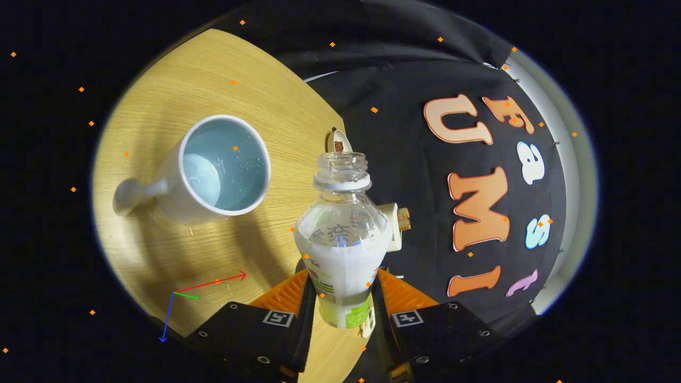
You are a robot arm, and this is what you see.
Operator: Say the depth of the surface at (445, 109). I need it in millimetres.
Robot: 637
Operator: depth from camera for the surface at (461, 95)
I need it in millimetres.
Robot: 599
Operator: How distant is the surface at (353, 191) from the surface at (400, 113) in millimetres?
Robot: 818
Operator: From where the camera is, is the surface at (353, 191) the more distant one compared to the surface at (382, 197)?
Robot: no
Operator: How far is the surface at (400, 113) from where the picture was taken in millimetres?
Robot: 710
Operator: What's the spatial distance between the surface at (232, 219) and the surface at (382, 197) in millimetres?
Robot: 620
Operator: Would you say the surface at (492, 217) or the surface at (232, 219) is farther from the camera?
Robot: surface at (492, 217)
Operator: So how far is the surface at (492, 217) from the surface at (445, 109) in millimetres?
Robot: 616
